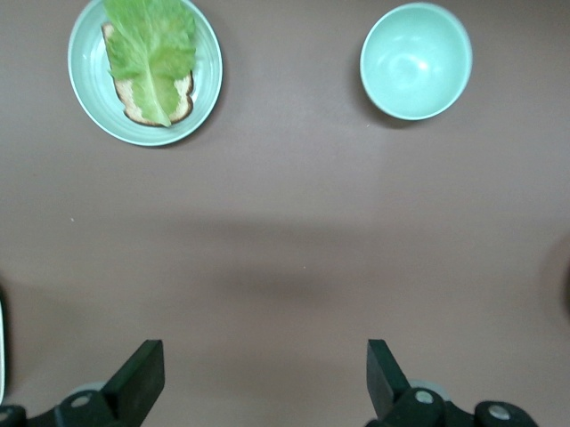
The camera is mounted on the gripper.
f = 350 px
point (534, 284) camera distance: 51 cm
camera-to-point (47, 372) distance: 54 cm
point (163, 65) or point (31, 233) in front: Point (163, 65)
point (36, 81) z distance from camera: 47 cm
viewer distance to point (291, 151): 48 cm
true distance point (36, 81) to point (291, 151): 36 cm
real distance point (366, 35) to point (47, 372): 69 cm
